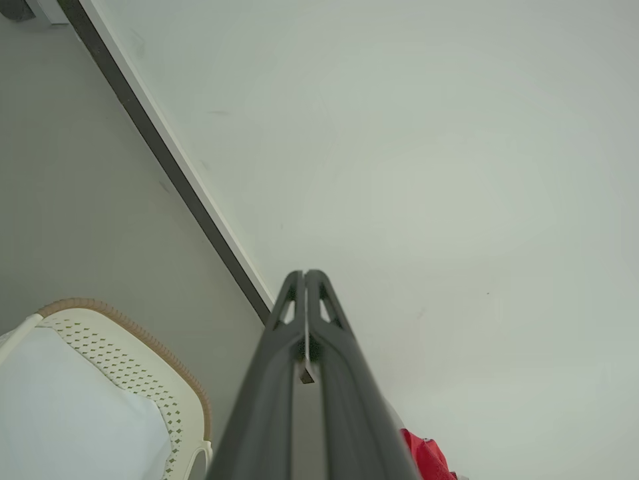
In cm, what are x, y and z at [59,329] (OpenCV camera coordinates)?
(-31.9, 10.9, 36.5)

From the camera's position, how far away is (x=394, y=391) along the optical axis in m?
1.008

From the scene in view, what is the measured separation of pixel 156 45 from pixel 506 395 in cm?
124.5

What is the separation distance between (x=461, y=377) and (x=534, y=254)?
16.70 inches

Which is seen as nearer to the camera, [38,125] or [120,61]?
[38,125]

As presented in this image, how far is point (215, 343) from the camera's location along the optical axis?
2.395 feet

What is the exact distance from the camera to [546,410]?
3.164 ft

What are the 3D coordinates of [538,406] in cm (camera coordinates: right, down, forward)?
(64.9, 49.4, 96.2)

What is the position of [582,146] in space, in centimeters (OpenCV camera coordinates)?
(48.1, -17.1, 61.6)

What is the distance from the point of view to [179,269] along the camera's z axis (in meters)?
0.689

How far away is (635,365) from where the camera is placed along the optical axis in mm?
842

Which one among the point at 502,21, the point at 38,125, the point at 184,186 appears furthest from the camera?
the point at 184,186

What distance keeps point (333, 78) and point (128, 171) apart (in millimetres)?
441

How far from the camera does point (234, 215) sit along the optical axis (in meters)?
0.775

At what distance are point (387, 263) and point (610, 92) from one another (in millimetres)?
504

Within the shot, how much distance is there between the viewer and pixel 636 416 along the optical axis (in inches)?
36.58

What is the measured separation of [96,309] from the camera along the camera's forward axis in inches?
13.46

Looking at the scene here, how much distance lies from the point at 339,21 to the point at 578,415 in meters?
1.220

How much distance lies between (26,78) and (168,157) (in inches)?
10.85

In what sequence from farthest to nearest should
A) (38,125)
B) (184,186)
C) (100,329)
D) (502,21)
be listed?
(184,186) → (502,21) → (38,125) → (100,329)

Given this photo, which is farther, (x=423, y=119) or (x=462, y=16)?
(x=423, y=119)

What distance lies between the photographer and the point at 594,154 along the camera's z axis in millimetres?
620

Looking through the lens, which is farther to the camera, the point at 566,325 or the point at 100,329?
the point at 566,325
